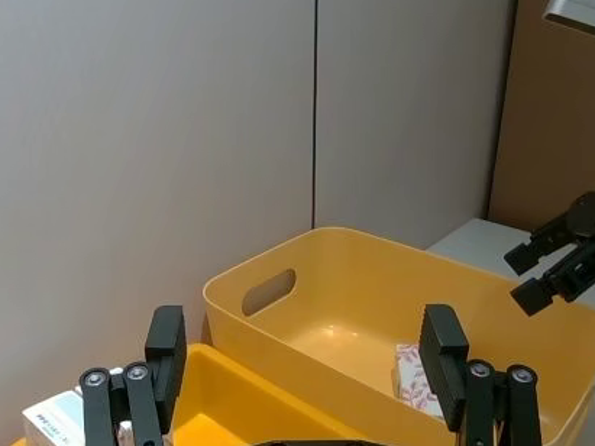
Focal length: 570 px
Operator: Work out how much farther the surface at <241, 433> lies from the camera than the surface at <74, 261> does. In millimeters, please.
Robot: approximately 80mm
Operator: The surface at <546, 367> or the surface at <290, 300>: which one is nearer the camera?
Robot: the surface at <546, 367>
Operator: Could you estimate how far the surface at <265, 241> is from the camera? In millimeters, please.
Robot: approximately 559mm
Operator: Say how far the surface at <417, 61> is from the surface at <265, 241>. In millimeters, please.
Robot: approximately 303mm
